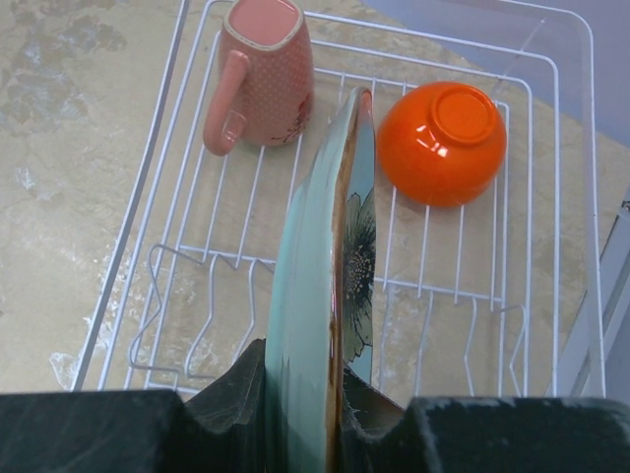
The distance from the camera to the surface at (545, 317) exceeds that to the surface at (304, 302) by 29cm.
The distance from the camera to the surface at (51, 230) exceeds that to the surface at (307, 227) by 26cm.
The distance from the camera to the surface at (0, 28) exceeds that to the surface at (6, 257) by 6cm.
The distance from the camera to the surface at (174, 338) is 35cm.
